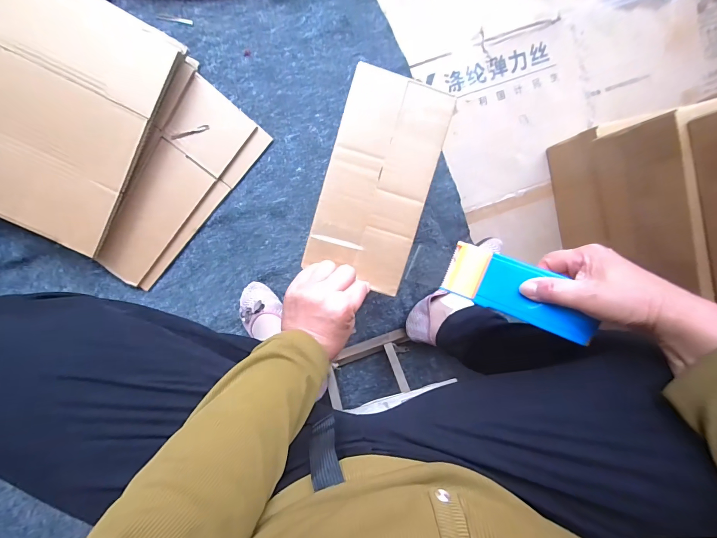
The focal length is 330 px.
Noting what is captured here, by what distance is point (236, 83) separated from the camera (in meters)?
0.616

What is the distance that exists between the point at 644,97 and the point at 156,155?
972 millimetres

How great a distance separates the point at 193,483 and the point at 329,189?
12.49 inches

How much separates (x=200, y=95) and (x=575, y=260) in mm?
647

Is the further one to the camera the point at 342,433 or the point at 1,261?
the point at 1,261

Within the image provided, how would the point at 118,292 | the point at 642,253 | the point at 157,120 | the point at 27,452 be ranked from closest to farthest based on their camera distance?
1. the point at 27,452
2. the point at 642,253
3. the point at 157,120
4. the point at 118,292

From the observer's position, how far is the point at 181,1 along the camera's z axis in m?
0.595

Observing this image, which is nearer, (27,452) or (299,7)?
(27,452)

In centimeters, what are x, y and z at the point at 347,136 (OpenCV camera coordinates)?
(-1.4, -16.3, 40.4)

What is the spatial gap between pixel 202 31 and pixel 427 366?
775 mm

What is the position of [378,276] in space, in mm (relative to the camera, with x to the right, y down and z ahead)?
(26, 10, 423)

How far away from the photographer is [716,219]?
0.409 m

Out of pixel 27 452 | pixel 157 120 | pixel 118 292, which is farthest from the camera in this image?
pixel 118 292

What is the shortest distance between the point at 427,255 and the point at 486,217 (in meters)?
0.158

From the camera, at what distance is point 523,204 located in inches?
26.78

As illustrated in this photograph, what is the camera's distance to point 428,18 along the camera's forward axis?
0.635 metres

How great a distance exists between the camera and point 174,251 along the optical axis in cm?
63.7

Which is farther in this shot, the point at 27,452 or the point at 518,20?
the point at 518,20

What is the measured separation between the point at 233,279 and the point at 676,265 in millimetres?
721

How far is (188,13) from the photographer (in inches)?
23.55

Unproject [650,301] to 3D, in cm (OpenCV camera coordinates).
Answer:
(25.4, 2.8, 28.6)

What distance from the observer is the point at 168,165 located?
603 mm

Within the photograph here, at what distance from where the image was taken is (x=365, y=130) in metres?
0.403
